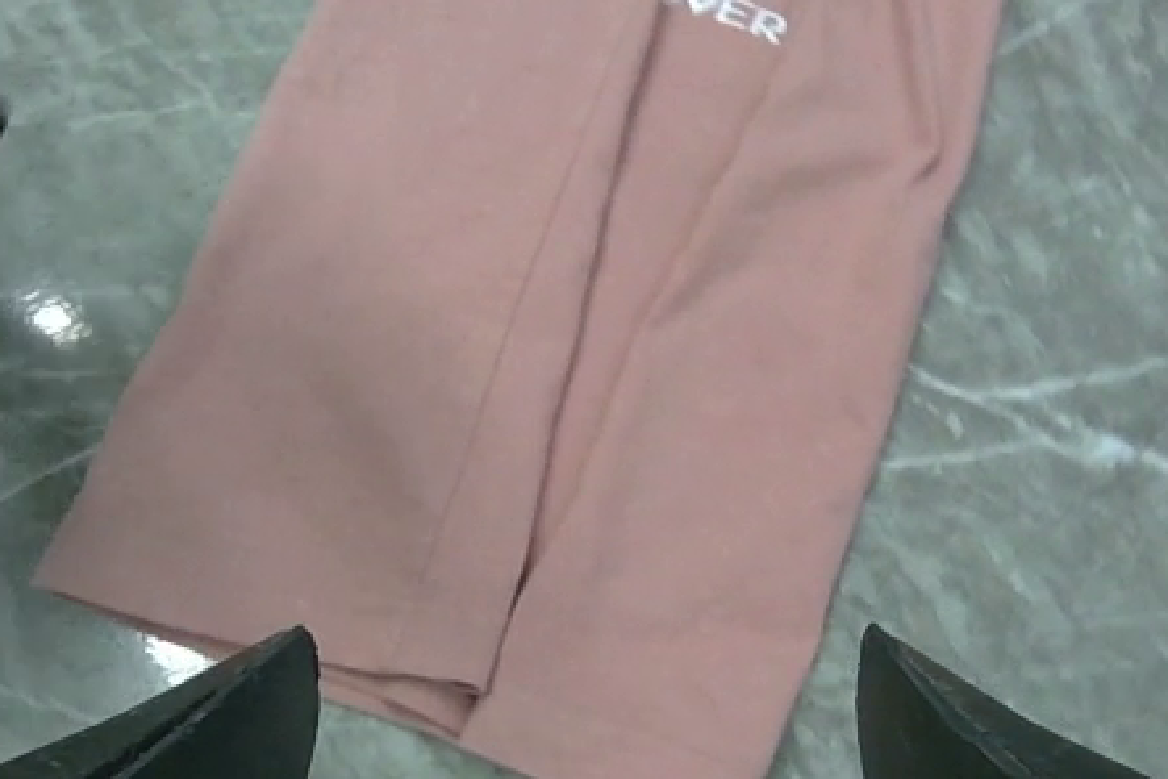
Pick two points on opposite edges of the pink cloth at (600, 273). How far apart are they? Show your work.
True size ≈ 24.9 cm
Endpoints: (254, 136), (895, 390)
Size in pixels = √((895 − 254)² + (390 − 136)²) = 689 px
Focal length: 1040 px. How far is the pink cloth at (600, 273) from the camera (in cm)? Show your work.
Depth = focal length × true size ÷ size in pixels = 1040 × 24.9 ÷ 689 = 37.6 cm
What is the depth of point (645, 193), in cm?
37.7
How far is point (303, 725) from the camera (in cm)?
14.4
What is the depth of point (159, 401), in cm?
34.9
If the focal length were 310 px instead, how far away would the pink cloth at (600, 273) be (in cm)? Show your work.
Depth = focal length × true size ÷ size in pixels = 310 × 24.9 ÷ 689 = 11.2 cm
